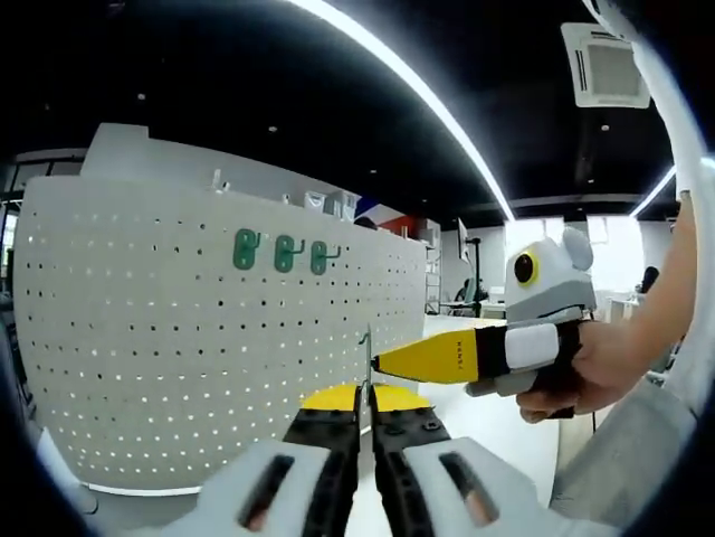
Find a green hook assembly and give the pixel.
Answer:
[368,356]

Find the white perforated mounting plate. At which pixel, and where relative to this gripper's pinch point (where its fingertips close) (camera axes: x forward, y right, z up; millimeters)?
(168, 336), offset (45, -188, -11)

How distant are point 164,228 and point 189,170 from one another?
277.6 cm

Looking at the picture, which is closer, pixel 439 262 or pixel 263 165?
pixel 263 165

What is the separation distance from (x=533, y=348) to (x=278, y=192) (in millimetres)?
3253

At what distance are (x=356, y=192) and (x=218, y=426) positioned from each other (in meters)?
4.056

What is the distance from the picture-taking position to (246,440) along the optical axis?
0.217 m

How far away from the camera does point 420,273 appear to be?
507 millimetres

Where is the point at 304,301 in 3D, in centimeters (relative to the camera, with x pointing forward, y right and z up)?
(29.4, -7.2, -3.5)

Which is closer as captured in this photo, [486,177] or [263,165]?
[263,165]

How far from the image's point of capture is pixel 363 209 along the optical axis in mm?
4069

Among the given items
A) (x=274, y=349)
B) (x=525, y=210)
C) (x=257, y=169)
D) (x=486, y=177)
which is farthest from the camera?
(x=525, y=210)

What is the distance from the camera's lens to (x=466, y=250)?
2.143 meters

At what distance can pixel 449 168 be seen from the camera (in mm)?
3301

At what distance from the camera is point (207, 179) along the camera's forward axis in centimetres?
216.4

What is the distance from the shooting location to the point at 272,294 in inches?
10.25

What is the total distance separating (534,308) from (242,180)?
3.095m

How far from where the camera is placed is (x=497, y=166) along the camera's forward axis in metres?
3.059

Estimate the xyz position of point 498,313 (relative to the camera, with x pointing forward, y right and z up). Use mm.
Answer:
(3291, 2202, -643)
